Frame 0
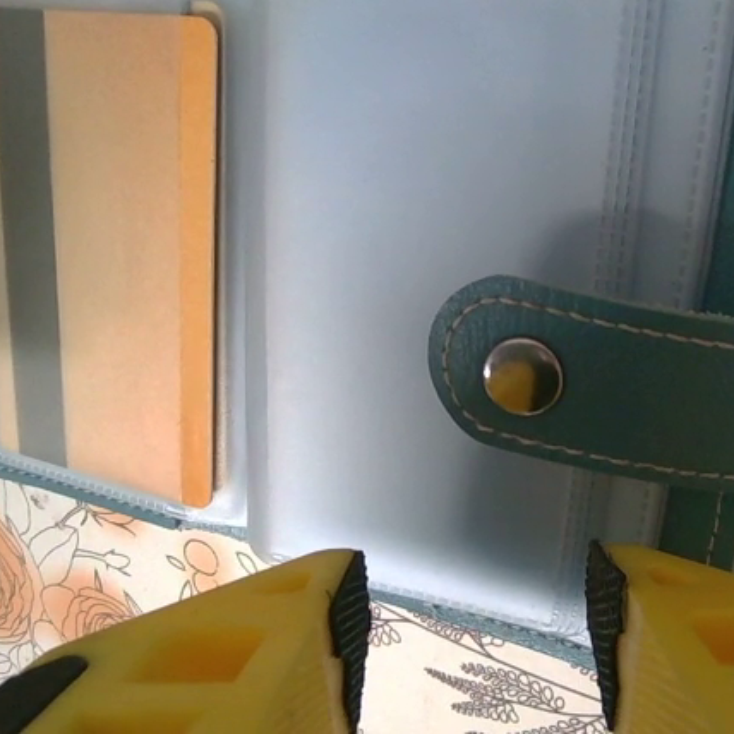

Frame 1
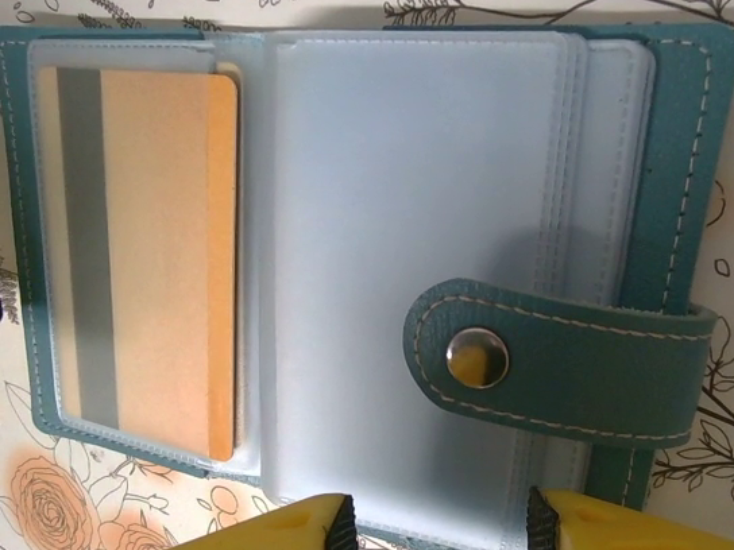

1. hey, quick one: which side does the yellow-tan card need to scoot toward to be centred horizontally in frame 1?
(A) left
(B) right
B
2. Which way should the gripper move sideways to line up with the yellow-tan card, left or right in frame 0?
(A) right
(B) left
B
